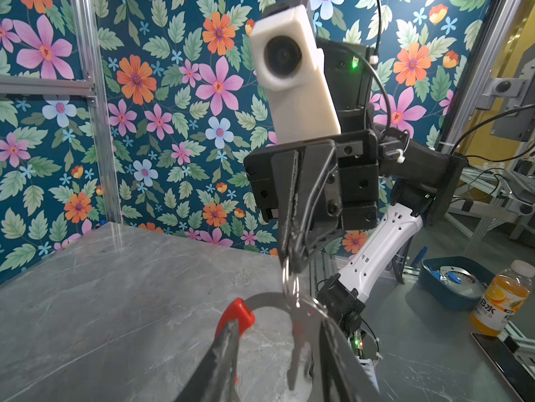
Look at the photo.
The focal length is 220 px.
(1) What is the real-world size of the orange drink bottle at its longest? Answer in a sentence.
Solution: It's about 20.1 cm long.
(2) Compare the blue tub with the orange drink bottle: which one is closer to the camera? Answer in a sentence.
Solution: I'd say the orange drink bottle.
